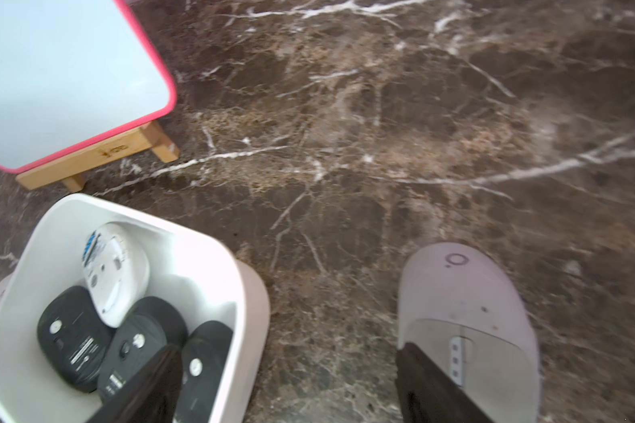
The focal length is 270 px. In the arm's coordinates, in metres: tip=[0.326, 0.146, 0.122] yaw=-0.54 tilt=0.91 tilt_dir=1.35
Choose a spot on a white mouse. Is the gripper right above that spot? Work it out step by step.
White mouse: pixel (116, 268)
Spot straight below the gripper: (344, 343)
Gap right in the picture ≈ -0.193 m
Gap up in the picture ≈ 0.053 m
Picture right, in the arm's axes = (cos(yaw), sin(yaw)) = (cos(-0.54), sin(-0.54)) = (0.858, -0.514)
Picture up, in the arm's axes = (-sin(yaw), cos(yaw)) = (0.514, 0.858)
Move = gap right * picture right + gap up * picture up = -0.193 * (0.858, -0.514) + 0.053 * (0.514, 0.858) = (-0.138, 0.145) m
New position = tip + move = (0.326, 0.146) + (-0.138, 0.145) = (0.188, 0.291) m
Distance to move = sqrt((-0.138)^2 + 0.145^2) = 0.200 m
Lined up (within 0.02 m)? 0.200 >= 0.02, so no
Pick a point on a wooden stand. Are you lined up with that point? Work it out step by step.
Wooden stand: pixel (143, 138)
Spot straight below the gripper: (344, 343)
Gap right in the picture ≈ -0.167 m
Gap up in the picture ≈ 0.164 m
Picture right, in the arm's axes = (cos(yaw), sin(yaw)) = (cos(-0.54), sin(-0.54)) = (0.858, -0.514)
Picture up, in the arm's axes = (-sin(yaw), cos(yaw)) = (0.514, 0.858)
Move = gap right * picture right + gap up * picture up = -0.167 * (0.858, -0.514) + 0.164 * (0.514, 0.858) = (-0.059, 0.227) m
New position = tip + move = (0.326, 0.146) + (-0.059, 0.227) = (0.267, 0.373) m
Distance to move = sqrt((-0.059)^2 + 0.227^2) = 0.235 m
Lined up (within 0.02 m)? 0.235 >= 0.02, so no
